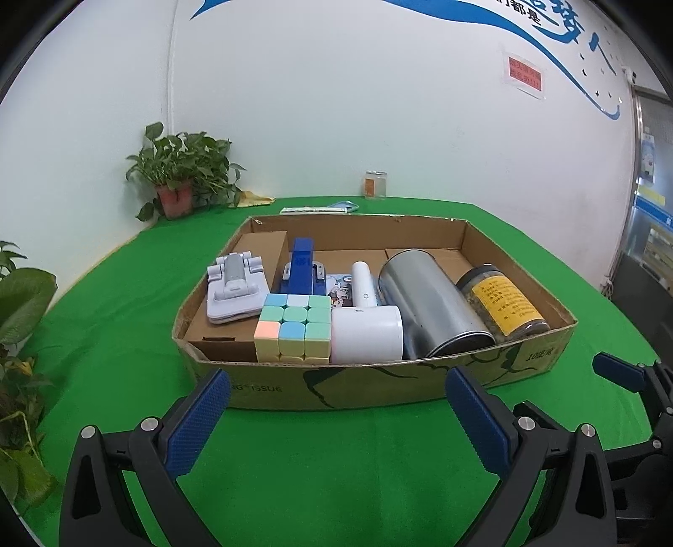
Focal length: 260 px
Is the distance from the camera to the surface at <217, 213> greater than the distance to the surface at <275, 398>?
yes

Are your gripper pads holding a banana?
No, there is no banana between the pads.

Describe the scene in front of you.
An open box holding several items, including a puzzle cube, a silver cylinder and a jar with a yellow label, sits on a table covered in green cloth. Potted greenery stands to the left, and the white wall behind has a blue painted design. Black gripper parts with blue pads are visible in the foreground.

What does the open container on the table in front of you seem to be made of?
Brown cardboard.

